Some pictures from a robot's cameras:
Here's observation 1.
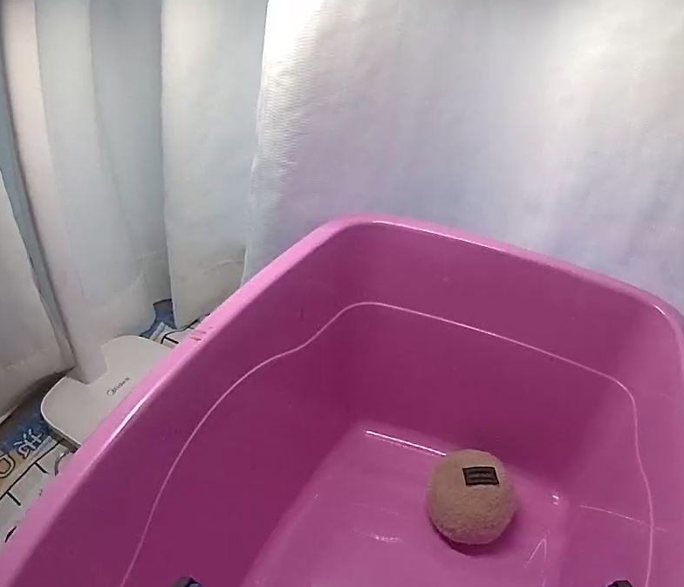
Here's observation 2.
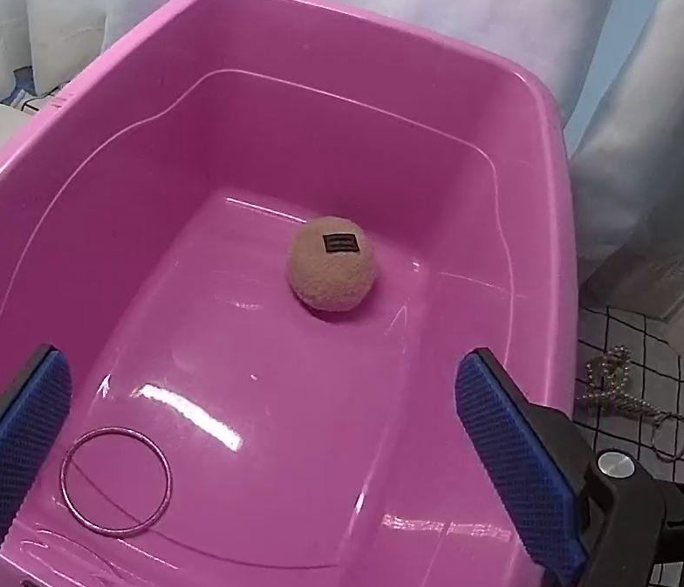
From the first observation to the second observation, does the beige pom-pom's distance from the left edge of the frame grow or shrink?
Shrink
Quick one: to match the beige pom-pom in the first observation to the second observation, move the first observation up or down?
Up
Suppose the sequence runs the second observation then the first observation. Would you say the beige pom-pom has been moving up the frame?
No
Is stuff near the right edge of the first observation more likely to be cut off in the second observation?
No
